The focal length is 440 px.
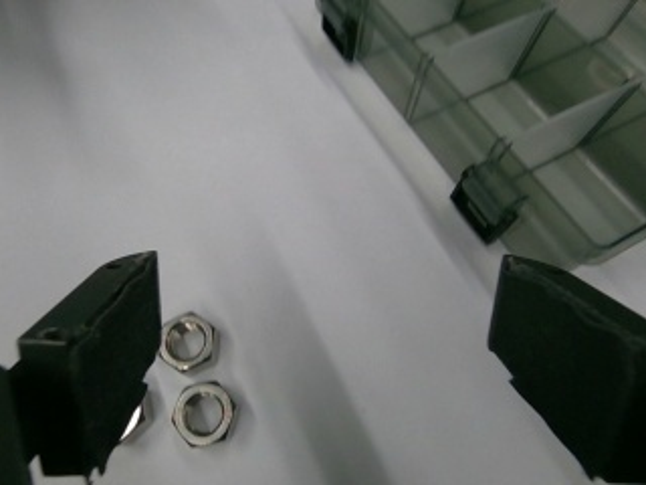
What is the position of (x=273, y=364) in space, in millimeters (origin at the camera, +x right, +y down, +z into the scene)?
(-19, 47, 169)

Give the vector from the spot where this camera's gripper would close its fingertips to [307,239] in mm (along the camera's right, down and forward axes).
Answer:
(-5, -8, 79)

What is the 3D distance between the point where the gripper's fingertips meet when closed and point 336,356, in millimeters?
70

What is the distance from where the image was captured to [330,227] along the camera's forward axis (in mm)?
194

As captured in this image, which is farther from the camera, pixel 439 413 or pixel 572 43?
pixel 572 43

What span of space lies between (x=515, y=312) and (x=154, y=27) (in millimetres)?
246

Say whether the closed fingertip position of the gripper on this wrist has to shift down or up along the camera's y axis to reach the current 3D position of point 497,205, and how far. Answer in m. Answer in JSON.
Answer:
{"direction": "up", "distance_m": 0.021}

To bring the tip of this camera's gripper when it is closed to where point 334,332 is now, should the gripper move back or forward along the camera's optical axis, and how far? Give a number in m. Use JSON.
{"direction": "forward", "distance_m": 0.063}

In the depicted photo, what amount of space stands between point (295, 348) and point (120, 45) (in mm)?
196

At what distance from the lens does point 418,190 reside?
204 millimetres

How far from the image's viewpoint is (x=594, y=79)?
0.192 m

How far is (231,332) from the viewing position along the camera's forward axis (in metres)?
0.174

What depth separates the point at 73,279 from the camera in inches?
7.09

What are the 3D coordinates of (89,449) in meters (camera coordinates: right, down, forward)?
(-0.038, 0.033, 0.067)

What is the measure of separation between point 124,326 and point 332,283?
113mm

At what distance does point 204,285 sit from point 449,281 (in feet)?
0.333

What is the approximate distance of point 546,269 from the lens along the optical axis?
89mm

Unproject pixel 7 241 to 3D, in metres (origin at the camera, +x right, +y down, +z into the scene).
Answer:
(-0.144, 0.000, 0.186)

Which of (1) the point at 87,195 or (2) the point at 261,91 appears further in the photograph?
(2) the point at 261,91

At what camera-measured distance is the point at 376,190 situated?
0.203 meters

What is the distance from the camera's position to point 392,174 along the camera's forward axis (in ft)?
0.678

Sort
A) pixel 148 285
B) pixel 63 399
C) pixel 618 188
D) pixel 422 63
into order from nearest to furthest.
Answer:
pixel 63 399
pixel 148 285
pixel 422 63
pixel 618 188

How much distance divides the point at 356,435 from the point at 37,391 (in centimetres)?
12.2

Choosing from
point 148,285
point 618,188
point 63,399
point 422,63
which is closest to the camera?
point 63,399

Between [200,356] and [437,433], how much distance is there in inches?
3.54

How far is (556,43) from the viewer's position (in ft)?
0.659
